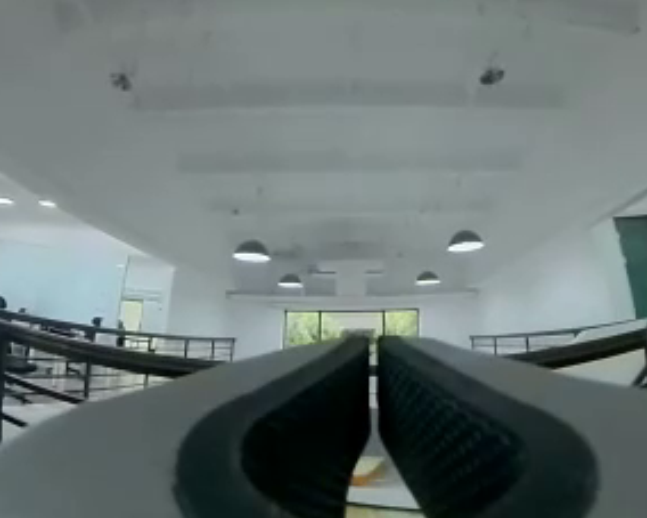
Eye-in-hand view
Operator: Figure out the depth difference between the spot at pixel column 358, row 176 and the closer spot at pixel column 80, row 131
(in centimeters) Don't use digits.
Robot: One hundred seventy-three centimetres.
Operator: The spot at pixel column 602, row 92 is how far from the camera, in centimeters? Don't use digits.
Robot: Two hundred ninety centimetres.
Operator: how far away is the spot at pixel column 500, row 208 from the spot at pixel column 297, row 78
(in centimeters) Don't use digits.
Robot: Four hundred fifty-eight centimetres.
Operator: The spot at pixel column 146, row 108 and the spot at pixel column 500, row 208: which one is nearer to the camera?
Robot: The spot at pixel column 146, row 108.
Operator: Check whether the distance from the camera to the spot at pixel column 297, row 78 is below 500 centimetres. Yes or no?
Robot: Yes.
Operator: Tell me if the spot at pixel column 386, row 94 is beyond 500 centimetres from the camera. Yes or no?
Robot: No.
